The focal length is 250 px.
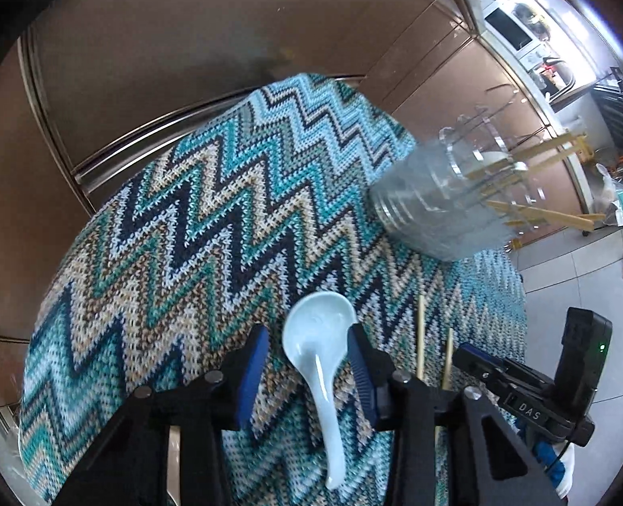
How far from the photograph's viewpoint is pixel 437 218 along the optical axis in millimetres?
180

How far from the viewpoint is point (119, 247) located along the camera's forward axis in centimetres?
11.5

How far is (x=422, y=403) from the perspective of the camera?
0.197 feet

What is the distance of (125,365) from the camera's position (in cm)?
9.7

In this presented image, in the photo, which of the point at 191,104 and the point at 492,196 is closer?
the point at 492,196

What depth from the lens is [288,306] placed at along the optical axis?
0.510ft

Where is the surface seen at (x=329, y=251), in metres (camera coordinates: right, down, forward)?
(0.014, -0.001, 0.184)

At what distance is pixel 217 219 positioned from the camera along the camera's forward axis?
15.3cm

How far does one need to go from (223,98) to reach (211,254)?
21.5 centimetres

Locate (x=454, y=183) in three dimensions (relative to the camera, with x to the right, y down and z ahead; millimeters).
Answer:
(102, -51, 149)

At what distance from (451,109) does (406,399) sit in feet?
3.734

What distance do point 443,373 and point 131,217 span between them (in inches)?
11.53

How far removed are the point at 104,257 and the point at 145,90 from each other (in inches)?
6.03

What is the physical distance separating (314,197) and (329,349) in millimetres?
117

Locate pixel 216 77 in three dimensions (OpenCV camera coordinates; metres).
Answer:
(-0.100, -0.190, 0.200)

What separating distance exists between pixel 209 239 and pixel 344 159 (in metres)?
0.152

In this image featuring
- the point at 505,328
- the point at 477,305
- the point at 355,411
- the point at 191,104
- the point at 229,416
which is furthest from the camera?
the point at 505,328

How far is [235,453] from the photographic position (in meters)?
0.106

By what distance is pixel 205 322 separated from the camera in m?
0.129

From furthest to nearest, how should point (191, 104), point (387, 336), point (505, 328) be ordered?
point (505, 328)
point (191, 104)
point (387, 336)

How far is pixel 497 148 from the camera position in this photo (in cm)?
11.7

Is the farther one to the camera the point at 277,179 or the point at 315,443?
the point at 277,179

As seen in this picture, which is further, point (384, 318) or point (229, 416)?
point (384, 318)
